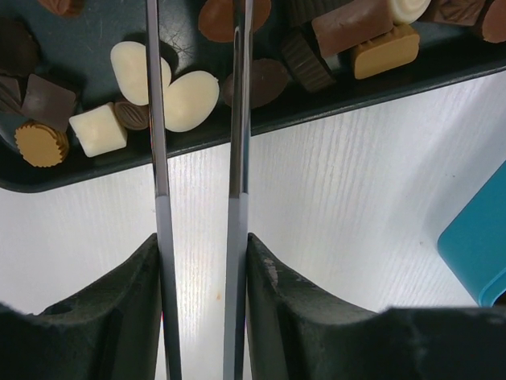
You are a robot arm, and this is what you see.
> If someone looks at this photo as it is, which side, left or right, should they search for the teal box near (490, 243)? Answer in JSON.
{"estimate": "right"}
> Would a gripper nudging the black tray near (457, 58) straight to the image's vertical midline push it left or right? Answer in JSON.
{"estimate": "left"}
